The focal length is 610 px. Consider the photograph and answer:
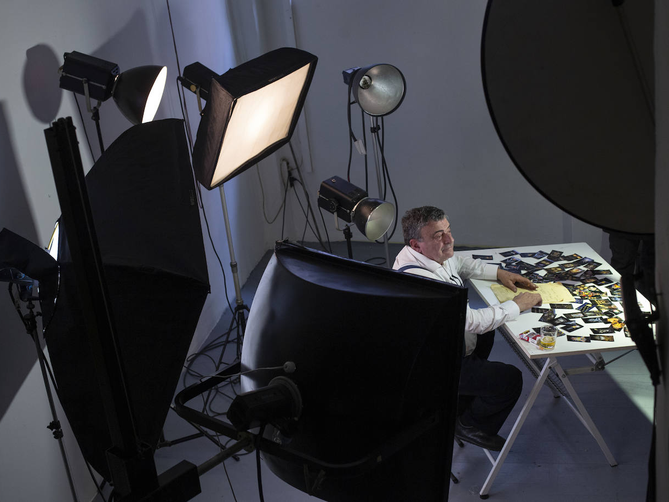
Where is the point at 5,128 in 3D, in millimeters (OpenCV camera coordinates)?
(-1218, -454, 2303)

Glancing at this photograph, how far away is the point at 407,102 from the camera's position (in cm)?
485

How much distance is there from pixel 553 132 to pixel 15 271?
1700 millimetres

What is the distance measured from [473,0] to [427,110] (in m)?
0.85

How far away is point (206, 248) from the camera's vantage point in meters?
4.04

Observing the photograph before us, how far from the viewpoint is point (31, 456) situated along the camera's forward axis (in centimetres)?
239

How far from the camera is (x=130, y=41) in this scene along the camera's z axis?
3299 millimetres

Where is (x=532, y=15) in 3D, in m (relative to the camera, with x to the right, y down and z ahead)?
(0.19, -0.23, 0.59)

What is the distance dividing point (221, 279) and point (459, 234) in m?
2.04

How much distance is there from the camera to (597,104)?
627 mm

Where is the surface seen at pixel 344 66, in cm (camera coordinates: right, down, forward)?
(8, -147, 489)

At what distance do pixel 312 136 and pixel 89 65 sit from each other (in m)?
2.87

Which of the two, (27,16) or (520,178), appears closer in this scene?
(27,16)

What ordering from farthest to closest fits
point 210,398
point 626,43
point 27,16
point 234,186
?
point 234,186
point 210,398
point 27,16
point 626,43

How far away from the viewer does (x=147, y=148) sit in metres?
1.15

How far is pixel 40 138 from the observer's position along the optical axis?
2.51 m

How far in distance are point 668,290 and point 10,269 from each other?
1794 mm

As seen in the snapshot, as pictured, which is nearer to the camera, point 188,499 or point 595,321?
point 188,499

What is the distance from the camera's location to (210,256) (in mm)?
4150

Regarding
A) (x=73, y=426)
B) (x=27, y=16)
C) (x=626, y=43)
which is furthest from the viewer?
(x=27, y=16)

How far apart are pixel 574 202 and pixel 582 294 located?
91.3 inches

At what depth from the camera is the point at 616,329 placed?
2.47 metres
